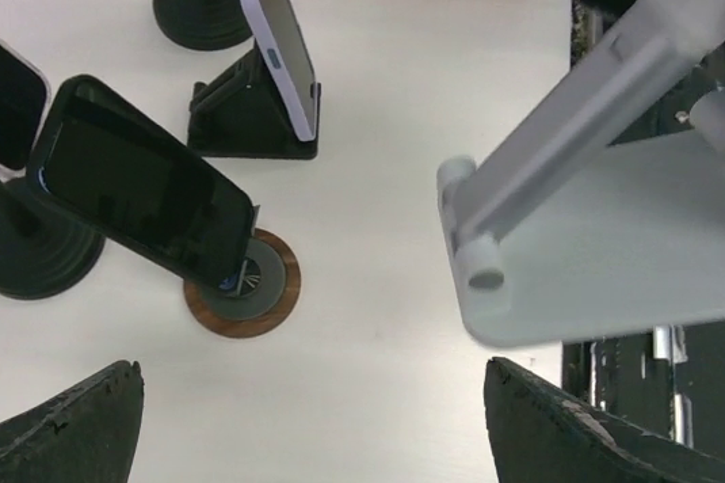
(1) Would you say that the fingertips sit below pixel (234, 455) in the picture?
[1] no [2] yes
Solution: 1
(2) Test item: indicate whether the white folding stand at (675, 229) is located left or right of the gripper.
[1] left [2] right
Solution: 2
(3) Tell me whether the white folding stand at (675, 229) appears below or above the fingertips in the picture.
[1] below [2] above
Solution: 2
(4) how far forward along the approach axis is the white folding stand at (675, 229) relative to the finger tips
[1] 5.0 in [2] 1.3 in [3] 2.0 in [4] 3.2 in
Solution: 2
